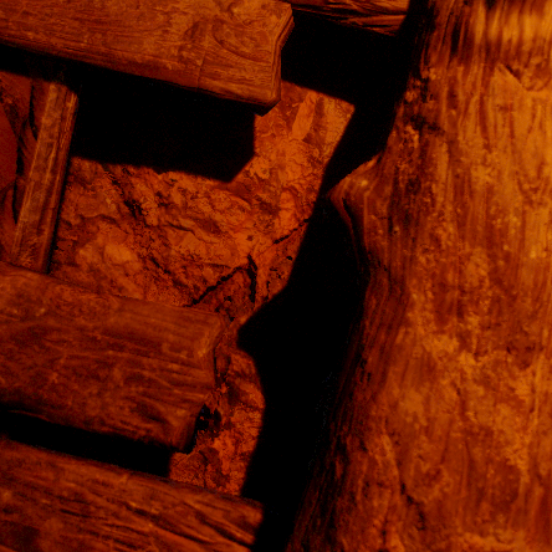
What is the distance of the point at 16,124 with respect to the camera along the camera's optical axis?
0.93m

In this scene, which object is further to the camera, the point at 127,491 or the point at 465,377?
the point at 127,491

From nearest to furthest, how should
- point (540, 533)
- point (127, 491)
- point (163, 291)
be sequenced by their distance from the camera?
point (540, 533), point (127, 491), point (163, 291)

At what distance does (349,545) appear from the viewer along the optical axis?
48 cm

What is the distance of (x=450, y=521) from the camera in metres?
0.46

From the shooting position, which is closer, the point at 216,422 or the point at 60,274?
the point at 216,422

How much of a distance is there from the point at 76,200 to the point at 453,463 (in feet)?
3.66

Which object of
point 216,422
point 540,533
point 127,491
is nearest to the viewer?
point 540,533

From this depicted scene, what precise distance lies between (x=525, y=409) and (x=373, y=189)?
355 millimetres

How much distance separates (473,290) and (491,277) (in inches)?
1.1

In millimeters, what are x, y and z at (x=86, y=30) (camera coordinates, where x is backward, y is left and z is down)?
(-870, 414, -543)

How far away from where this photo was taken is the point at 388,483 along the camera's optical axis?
0.47 m

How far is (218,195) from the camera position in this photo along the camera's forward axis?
109 centimetres

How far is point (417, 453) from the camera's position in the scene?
1.56ft

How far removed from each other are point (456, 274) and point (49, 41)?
969mm

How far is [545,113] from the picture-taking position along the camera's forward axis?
1.66 ft

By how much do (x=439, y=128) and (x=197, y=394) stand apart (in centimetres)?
61

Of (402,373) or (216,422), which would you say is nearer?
(402,373)

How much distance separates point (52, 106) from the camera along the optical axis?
0.94 meters

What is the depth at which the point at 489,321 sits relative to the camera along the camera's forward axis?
0.49 meters

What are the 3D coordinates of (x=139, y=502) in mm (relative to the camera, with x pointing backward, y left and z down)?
(-744, 234, 392)

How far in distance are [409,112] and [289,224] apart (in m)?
0.53

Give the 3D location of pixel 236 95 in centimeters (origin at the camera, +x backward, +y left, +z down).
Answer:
(-85, 8, -40)
